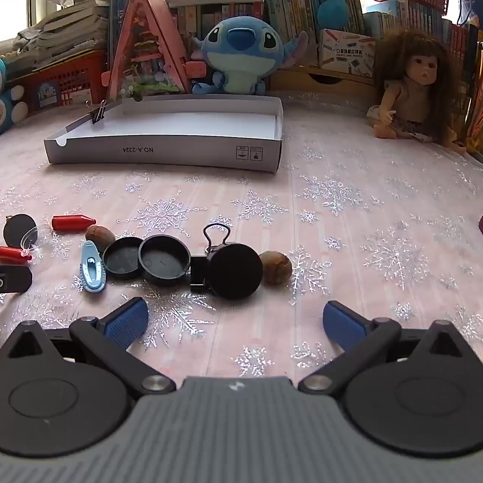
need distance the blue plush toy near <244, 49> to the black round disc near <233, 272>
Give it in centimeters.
41.1 cm.
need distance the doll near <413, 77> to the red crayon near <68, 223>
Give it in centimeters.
57.1 cm.
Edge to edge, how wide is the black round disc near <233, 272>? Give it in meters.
0.032 m.
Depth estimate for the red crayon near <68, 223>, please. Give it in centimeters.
19.8 cm.
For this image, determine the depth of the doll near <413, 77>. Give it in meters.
0.373 m.
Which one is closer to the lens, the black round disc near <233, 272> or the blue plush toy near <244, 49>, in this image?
The black round disc.
